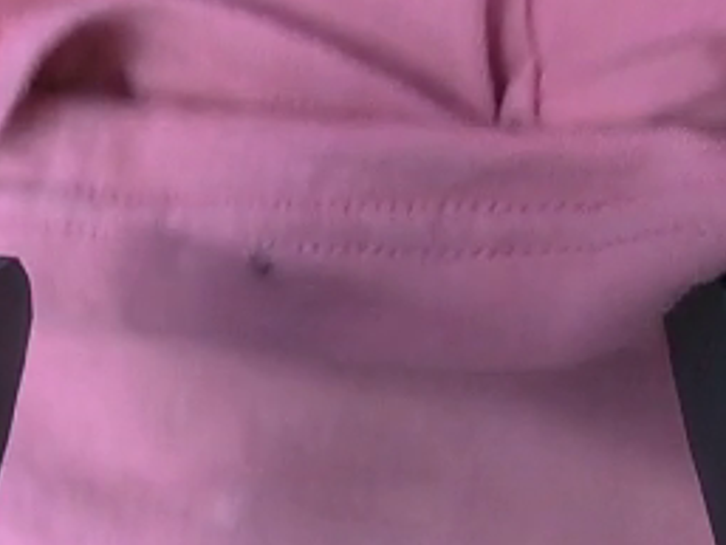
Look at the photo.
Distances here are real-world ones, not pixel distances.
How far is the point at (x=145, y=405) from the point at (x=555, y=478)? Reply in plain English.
~67 millimetres

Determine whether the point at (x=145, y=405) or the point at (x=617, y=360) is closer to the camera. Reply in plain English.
The closer one is the point at (x=617, y=360).

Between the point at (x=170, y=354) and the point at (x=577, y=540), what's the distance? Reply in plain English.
Best guess: 69 millimetres.

